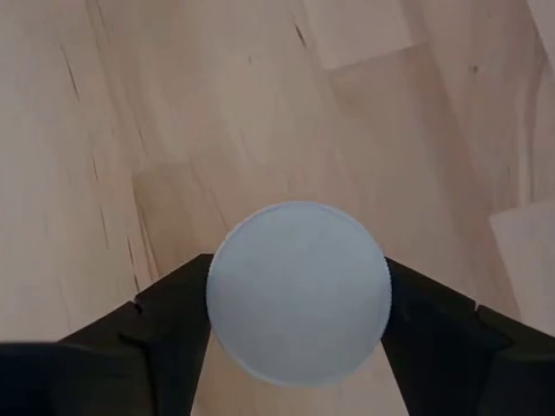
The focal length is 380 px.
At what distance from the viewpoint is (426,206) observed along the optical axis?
0.157 m

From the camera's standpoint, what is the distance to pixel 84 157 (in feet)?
0.509

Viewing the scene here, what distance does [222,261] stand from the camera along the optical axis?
89 mm

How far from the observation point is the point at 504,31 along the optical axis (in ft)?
0.532

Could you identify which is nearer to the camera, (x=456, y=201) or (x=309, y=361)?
(x=309, y=361)

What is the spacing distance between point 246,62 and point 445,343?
0.132 metres

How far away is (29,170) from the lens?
0.507ft

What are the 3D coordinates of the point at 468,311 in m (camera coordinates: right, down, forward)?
(0.037, 0.020, 0.072)

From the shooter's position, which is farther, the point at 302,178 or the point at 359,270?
the point at 302,178

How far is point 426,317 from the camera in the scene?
0.077 meters

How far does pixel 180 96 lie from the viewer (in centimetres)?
15.8

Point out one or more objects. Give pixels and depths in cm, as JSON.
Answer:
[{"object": "white cap", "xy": [297, 292], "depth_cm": 8.8}]

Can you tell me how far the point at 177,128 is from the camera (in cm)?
15.7

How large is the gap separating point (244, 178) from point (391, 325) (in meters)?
0.087

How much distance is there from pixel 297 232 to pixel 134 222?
0.299ft

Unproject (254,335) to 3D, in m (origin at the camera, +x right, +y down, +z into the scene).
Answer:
(-0.005, 0.030, 0.087)

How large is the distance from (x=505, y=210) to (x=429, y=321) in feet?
0.346
